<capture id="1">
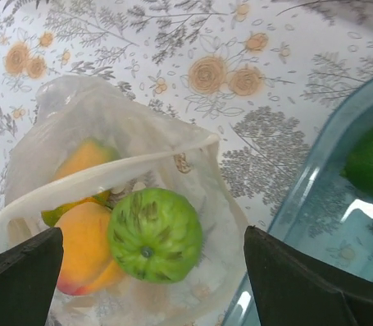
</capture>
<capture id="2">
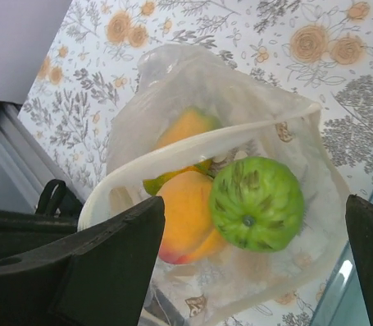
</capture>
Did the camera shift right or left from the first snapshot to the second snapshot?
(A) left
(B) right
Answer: (A)
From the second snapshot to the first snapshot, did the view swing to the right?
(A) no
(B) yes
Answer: (B)
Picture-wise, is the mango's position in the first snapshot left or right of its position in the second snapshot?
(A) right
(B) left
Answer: (B)
